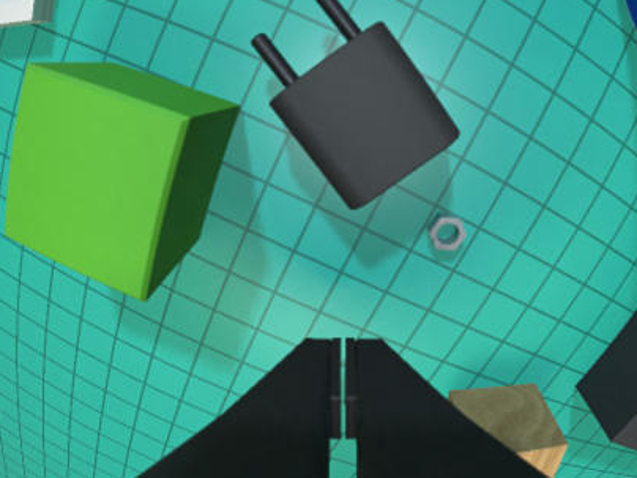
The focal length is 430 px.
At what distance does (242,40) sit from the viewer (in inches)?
4.24

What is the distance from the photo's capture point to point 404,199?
12.1 cm

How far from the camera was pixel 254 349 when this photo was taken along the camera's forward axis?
0.142 meters

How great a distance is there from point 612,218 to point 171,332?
0.154 m

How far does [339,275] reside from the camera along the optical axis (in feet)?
0.427

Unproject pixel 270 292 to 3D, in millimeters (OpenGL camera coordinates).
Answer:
(-15, -17, -134)

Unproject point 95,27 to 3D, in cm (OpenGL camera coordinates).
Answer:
(-6.8, 6.3, -10.8)

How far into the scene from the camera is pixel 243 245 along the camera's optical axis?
12.9cm

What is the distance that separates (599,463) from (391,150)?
18.9 centimetres

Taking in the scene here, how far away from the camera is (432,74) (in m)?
0.108

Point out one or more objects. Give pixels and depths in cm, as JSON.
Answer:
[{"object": "block", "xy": [114, 171], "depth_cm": 7.9}, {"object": "plug", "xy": [360, 108], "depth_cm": 9.1}, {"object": "nut", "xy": [453, 239], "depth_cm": 12.1}]

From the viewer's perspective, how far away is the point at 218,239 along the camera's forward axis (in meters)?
0.129

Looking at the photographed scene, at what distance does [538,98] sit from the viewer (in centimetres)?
10.7

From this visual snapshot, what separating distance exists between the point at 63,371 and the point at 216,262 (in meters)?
0.093
